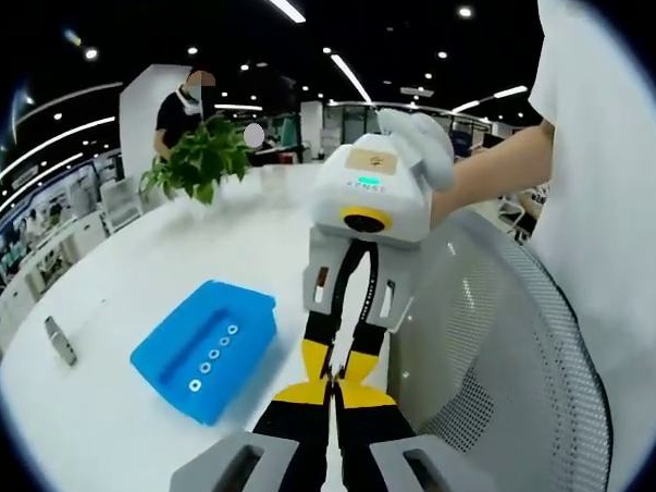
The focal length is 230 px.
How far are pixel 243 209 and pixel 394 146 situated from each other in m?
0.713

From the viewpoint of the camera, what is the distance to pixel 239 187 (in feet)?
3.545

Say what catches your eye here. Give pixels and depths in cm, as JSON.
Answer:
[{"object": "container", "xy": [171, 348], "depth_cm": 21.4}]

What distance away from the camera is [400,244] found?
0.487 feet

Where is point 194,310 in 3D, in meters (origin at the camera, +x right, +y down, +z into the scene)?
(-0.178, 0.081, 0.258)

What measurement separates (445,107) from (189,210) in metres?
5.144

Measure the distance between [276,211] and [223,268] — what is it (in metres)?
0.314

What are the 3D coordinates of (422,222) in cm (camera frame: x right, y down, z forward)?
(5.1, -1.4, 11.8)

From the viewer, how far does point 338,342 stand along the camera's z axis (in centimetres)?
25.8

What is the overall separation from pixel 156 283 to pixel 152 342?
24.3 centimetres

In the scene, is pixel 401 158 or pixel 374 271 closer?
pixel 401 158

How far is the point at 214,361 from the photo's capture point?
225 millimetres

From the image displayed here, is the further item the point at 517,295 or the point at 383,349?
the point at 383,349

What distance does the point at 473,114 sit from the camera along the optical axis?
11.833 ft

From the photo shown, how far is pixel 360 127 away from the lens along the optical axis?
478.3cm

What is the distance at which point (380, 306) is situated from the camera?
0.496 ft

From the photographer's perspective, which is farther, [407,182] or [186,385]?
[186,385]

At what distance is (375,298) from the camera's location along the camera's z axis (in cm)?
15.3
